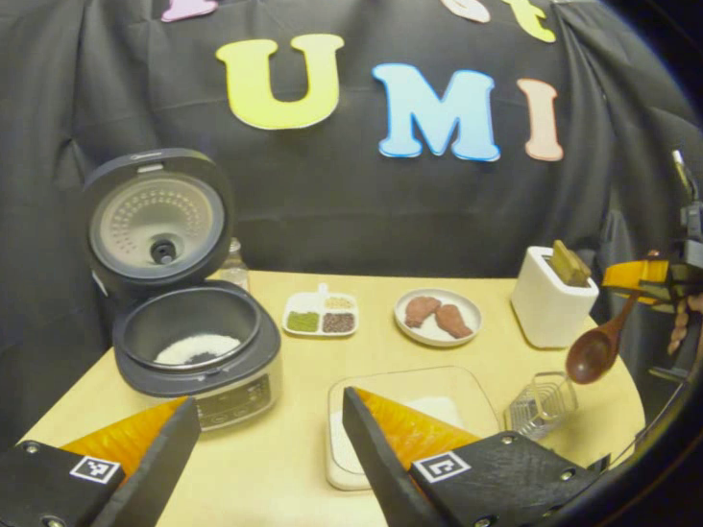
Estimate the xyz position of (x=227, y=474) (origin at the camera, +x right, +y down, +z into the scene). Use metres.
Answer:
(-0.147, 0.349, 0.313)

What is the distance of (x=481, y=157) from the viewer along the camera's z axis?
853 mm

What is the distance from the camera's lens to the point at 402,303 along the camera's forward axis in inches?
30.09

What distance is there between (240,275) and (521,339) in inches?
27.85

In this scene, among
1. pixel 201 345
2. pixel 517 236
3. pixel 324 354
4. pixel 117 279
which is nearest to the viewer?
pixel 117 279

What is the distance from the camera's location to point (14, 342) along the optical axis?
45.1cm

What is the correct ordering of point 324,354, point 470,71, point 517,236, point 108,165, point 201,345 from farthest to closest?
point 517,236 > point 470,71 > point 324,354 > point 201,345 > point 108,165

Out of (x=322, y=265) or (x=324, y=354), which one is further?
(x=322, y=265)

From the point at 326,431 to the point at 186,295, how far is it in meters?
0.37

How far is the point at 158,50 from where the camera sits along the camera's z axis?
59.5 cm

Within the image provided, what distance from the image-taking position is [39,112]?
45.7 cm

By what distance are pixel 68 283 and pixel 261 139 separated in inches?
32.90

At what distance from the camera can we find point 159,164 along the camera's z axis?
0.33m

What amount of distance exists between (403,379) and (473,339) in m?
0.23

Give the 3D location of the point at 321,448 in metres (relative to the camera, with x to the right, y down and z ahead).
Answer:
(-0.024, 0.319, 0.388)

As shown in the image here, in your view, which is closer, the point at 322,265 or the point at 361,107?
the point at 361,107

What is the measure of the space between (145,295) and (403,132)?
807 mm

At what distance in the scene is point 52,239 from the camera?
61.1 centimetres

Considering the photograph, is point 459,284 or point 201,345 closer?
point 201,345

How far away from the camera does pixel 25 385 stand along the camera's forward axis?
1.496ft

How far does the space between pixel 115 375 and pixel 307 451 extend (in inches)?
16.55

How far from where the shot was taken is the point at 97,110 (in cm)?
63.0

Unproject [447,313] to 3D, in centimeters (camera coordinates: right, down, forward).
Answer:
(23.9, 13.6, 71.9)
